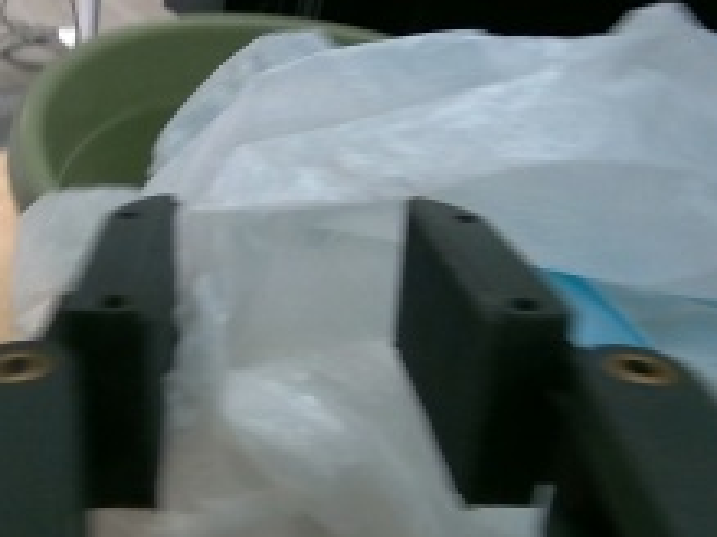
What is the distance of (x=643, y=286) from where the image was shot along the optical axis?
6.39 inches

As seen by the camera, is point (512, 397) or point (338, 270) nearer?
point (512, 397)

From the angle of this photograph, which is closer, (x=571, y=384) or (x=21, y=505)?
(x=21, y=505)

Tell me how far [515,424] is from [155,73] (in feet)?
0.721

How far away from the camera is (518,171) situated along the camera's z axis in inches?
6.28

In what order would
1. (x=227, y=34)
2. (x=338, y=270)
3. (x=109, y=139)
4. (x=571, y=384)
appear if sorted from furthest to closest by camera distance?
(x=227, y=34)
(x=109, y=139)
(x=338, y=270)
(x=571, y=384)

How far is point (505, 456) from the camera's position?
0.089m

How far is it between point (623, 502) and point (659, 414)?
11mm

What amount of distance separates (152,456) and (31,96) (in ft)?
0.489

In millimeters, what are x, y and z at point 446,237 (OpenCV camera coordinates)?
(12, -4, 101)

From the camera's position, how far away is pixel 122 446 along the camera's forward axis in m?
0.082

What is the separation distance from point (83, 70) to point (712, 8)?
125.0 centimetres

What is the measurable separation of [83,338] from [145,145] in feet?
0.687

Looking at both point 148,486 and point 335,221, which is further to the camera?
point 335,221

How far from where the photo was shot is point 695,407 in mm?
74

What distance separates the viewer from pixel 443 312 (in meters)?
0.095

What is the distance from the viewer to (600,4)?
1.366m

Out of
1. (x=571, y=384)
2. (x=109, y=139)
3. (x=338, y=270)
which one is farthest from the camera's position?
(x=109, y=139)

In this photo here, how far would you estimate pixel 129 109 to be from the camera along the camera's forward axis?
0.257 meters

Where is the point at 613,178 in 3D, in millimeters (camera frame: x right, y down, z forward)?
(54, -19, 163)

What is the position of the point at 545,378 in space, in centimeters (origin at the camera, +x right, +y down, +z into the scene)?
(2.1, 1.3, 8.5)

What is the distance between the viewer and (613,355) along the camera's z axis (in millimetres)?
82

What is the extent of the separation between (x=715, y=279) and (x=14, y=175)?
163 millimetres
